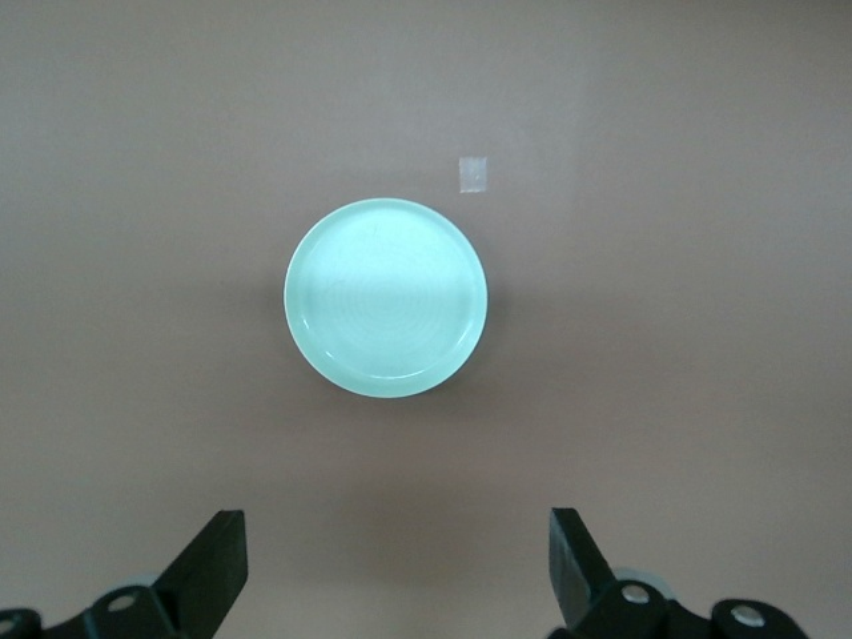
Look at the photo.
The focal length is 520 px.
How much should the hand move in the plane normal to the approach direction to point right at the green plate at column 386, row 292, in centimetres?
left 3.1, then up 6.5
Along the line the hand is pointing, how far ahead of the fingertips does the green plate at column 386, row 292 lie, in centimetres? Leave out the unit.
32.3
